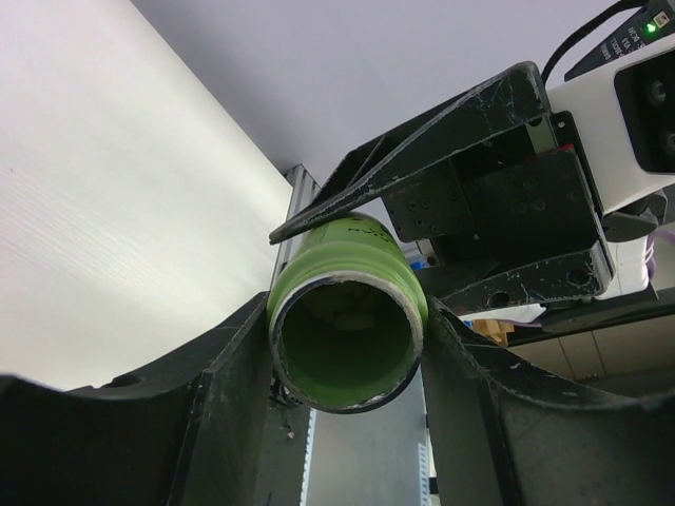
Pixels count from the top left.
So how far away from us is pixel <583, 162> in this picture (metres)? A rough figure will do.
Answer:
0.16 m
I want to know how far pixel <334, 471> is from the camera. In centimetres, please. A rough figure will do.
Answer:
55 cm
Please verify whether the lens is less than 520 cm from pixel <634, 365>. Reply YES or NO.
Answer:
YES
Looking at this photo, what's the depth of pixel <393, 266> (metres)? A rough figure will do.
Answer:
0.12 m
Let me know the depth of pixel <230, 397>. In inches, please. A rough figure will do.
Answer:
4 in
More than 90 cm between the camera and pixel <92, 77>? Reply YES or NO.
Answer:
NO
